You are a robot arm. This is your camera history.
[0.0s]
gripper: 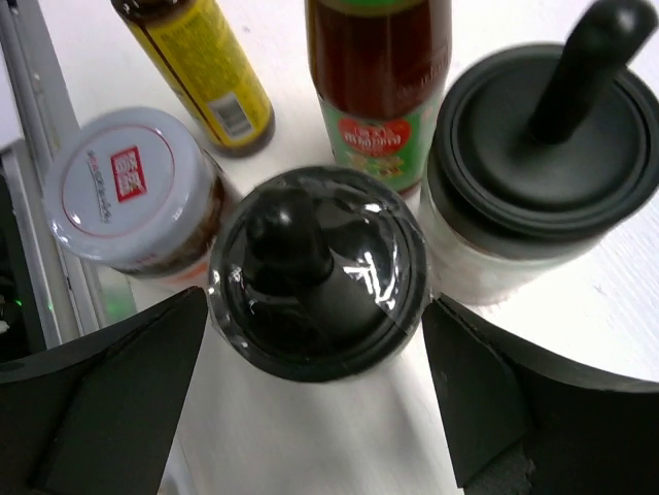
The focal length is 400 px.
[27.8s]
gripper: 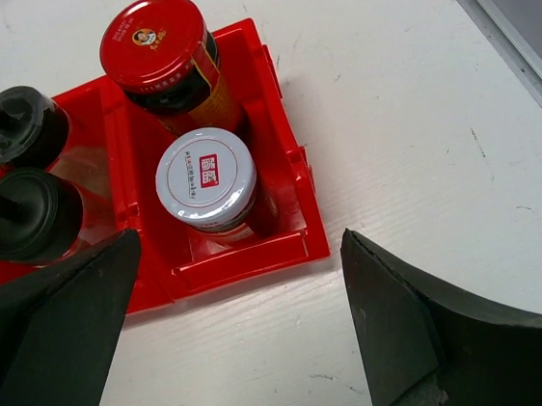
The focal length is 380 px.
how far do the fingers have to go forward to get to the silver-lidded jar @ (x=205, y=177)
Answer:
6.8 centimeters.
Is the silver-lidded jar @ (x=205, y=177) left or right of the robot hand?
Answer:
Left.
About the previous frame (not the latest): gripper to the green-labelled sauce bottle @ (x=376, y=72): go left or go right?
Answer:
Right.
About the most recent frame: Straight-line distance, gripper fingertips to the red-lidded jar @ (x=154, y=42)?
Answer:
13.3 centimeters.
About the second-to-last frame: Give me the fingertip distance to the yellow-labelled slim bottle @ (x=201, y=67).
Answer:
11.3 centimeters.
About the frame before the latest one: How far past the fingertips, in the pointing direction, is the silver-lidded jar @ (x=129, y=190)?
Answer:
2.3 centimeters.
